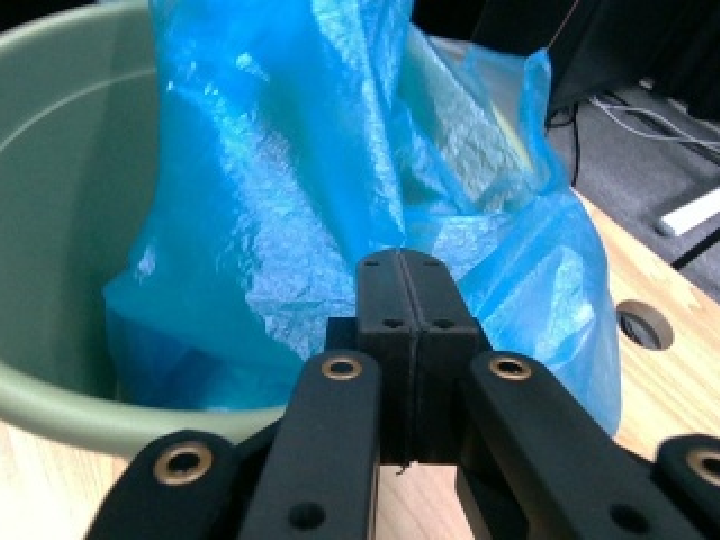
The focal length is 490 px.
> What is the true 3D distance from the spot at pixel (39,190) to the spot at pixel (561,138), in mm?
1760 mm
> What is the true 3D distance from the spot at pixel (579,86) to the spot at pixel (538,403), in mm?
1855 mm
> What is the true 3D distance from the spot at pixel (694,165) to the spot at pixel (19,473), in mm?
2055 mm
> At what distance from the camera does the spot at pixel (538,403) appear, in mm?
64 mm
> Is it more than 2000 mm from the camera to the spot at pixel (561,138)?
no
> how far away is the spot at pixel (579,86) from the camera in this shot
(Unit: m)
1.653 m
